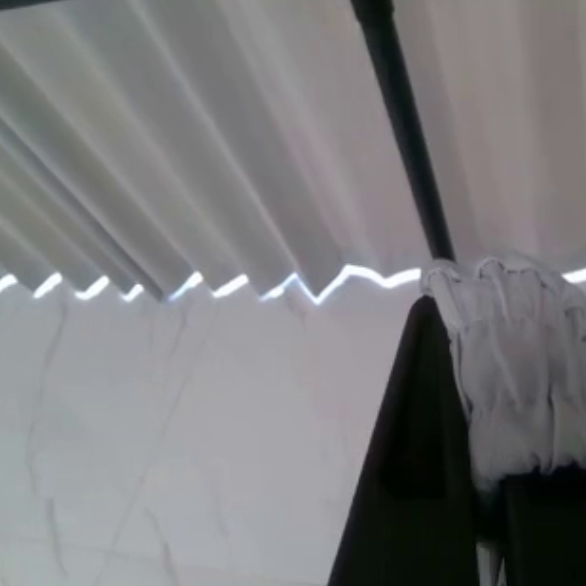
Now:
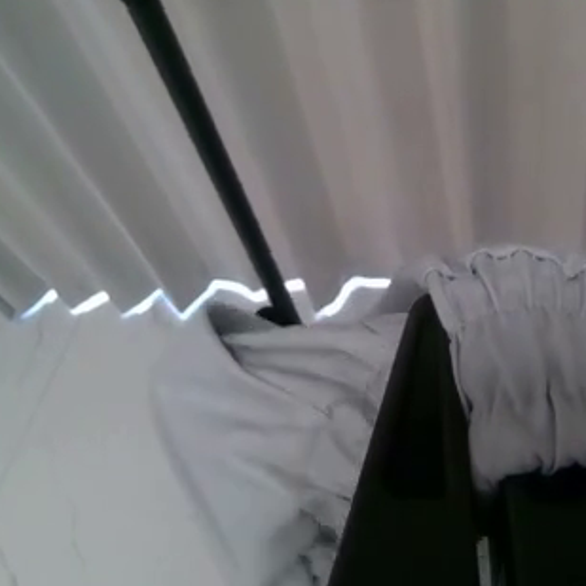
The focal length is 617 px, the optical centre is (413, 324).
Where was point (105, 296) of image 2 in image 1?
[245, 280]
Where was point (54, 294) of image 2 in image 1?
[198, 277]
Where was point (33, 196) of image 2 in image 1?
[187, 187]
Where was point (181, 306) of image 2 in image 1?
[315, 290]
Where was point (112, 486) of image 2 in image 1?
[252, 464]
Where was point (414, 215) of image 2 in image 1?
[555, 208]
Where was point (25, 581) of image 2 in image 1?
[176, 546]
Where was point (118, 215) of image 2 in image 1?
[263, 205]
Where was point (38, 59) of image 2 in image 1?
[202, 58]
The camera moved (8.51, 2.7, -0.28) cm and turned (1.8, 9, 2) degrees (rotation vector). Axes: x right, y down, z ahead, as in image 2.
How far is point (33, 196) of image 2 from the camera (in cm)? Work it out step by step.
Match in image 1: (187, 187)
Lens distortion: too large to triangulate
Estimated depth ≈ 134.7 cm
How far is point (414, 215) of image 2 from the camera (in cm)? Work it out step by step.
Match in image 1: (555, 208)
Lens distortion: small
Without the rotation = (555, 208) rotated by (-1.8, -9, -2) degrees = (452, 227)
Disparity in x = 452 − 414 = 38 px
Pixels from centre = 452 − 413 = 39 px
Depth = (focal length × move right − pixels from centre × move ahead) / disparity = (617 × 8.51 − 39 × (-0.28)) / 38 = (5250.67 − (-10.92)) / 38 = 5261.59 / 38 = 138.5 cm
